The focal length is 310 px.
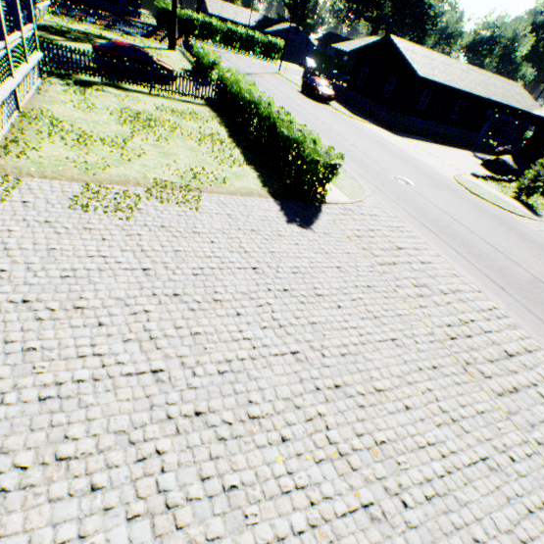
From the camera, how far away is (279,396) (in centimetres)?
514

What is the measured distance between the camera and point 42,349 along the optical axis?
15.1 ft

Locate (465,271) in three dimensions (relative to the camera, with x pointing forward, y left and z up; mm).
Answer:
(10727, -6390, 22)

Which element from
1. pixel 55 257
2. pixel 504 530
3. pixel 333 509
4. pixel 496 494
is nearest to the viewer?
pixel 333 509

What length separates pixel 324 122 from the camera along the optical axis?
80.6ft

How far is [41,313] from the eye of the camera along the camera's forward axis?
5.05 meters

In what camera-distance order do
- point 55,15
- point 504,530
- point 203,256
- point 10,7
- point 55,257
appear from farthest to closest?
point 55,15 → point 10,7 → point 203,256 → point 55,257 → point 504,530

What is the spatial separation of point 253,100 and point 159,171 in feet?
25.0

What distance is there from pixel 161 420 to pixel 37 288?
3.36 metres

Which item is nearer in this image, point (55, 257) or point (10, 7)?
point (55, 257)

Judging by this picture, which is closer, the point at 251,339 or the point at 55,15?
the point at 251,339

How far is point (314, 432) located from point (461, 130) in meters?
41.6

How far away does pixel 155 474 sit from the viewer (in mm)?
3795

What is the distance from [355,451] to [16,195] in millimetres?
9008

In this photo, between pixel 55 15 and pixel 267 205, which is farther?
pixel 55 15

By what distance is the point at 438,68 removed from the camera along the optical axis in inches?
1267

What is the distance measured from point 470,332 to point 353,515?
18.8 feet

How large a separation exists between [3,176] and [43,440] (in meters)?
6.98

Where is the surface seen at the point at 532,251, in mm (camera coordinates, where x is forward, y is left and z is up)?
(14119, -11250, 877)

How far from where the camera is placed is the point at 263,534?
12.0 feet

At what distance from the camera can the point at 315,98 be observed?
105 ft

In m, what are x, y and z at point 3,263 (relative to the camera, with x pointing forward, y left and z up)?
(5.62, 5.00, 0.16)

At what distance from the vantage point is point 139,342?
5.16 m
